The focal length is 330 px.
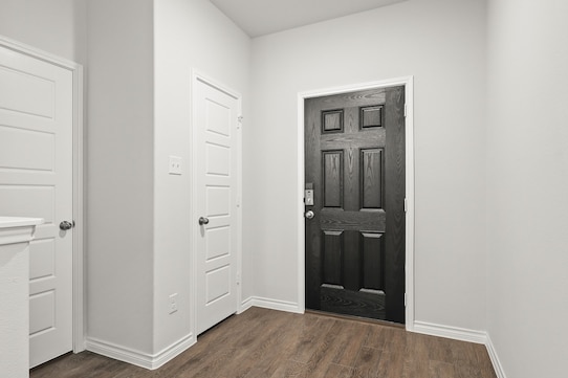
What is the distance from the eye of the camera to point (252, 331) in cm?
272

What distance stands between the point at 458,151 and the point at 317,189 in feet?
4.03

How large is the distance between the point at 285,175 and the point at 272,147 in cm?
32

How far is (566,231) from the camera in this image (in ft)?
3.72

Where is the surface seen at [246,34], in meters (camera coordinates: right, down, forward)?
(-0.39, -1.60, 3.40)

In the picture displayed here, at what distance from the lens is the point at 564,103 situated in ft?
3.87

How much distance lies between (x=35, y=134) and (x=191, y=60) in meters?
1.21

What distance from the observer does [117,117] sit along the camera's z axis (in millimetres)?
2335

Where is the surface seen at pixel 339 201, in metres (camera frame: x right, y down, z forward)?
(0.51, 0.12, 3.06)

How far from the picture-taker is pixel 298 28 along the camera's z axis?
3.27 meters

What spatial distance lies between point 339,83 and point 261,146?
97cm

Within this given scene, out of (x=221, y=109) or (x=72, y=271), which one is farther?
(x=221, y=109)

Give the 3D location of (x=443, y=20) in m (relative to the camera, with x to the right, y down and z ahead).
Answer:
(1.30, -1.37, 2.73)

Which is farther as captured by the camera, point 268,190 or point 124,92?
point 268,190

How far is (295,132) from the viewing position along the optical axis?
127 inches

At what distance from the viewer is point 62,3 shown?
2.32 m

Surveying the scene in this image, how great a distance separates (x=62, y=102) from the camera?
91.5 inches

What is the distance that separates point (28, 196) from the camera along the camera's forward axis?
2.10 metres

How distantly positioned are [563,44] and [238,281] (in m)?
2.81

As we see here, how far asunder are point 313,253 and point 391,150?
1197 millimetres
